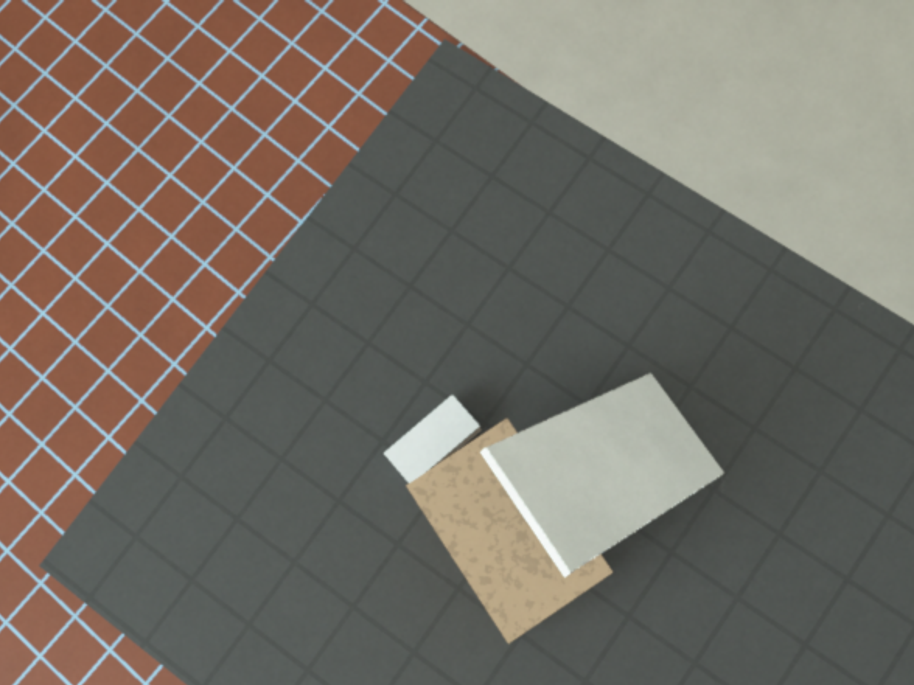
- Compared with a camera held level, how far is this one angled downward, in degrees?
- Approximately 75°
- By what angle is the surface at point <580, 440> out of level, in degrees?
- Approximately 45°
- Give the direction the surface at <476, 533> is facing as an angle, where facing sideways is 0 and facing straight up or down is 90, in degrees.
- Approximately 90°
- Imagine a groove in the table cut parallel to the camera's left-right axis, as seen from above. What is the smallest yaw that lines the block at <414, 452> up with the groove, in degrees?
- Approximately 40°
